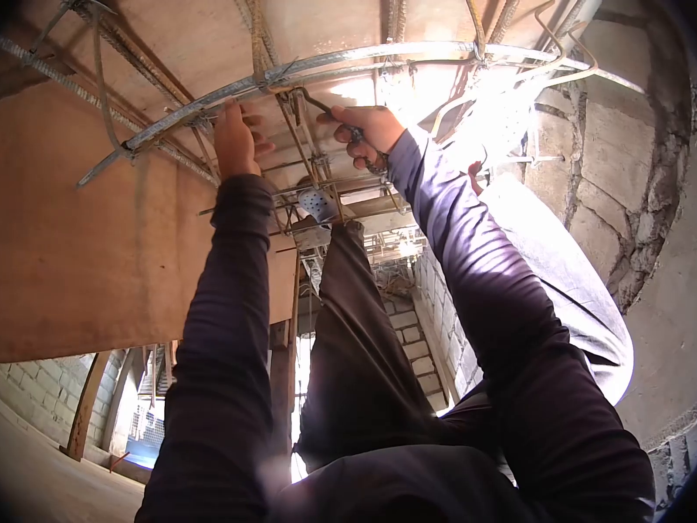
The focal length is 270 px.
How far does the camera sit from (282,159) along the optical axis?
0.680m

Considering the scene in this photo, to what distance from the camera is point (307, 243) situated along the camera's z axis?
1.049m

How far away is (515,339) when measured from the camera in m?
0.213

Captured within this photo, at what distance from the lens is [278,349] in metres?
0.963

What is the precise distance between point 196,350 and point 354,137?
31.0cm

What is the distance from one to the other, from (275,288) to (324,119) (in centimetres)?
93.2

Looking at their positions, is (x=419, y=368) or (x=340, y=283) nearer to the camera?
(x=340, y=283)

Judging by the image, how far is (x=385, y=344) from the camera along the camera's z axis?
51.5 cm

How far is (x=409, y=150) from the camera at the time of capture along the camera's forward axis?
276 mm

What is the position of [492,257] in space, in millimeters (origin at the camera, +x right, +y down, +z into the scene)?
(147, -4, 244)

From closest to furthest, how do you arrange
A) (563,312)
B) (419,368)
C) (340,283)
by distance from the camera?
(563,312) < (340,283) < (419,368)

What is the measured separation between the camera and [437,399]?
201.8cm

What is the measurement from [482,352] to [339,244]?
2.027ft

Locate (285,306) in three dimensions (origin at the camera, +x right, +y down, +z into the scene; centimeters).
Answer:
(-26.9, 19.4, 111.4)

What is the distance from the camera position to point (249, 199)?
0.302m

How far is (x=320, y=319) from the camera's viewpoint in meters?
0.597

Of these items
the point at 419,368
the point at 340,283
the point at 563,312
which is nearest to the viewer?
the point at 563,312

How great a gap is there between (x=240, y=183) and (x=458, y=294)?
11.34 inches

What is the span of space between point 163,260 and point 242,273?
249 millimetres

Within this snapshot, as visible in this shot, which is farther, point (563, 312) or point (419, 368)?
point (419, 368)

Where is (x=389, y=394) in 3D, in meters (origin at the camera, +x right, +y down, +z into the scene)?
(0.073, 0.231, 0.420)

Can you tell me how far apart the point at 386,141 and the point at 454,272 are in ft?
0.544
